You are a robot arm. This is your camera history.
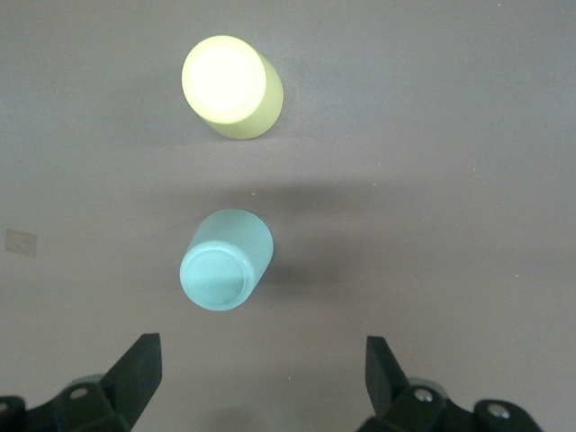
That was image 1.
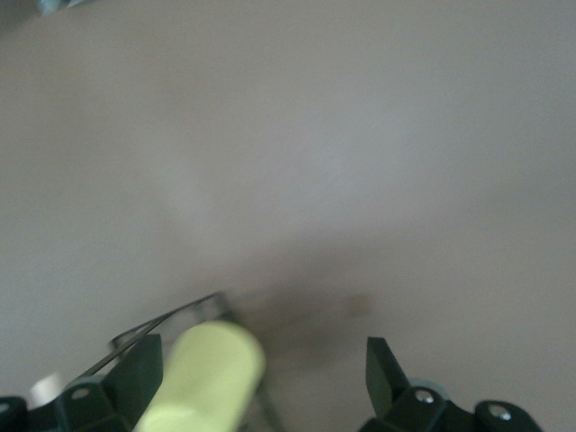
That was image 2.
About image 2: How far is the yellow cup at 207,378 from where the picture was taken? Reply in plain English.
23.2 cm or so.
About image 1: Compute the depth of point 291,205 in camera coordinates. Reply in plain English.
I'd estimate 33.1 cm.
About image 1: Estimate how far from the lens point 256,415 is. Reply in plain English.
Roughly 38.0 cm.
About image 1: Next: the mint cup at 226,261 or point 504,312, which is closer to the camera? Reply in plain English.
Pretty sure it's the mint cup at 226,261.
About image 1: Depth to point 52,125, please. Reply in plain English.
Estimated at 31.8 cm.
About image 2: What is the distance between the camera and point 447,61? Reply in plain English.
35.4 cm from the camera.
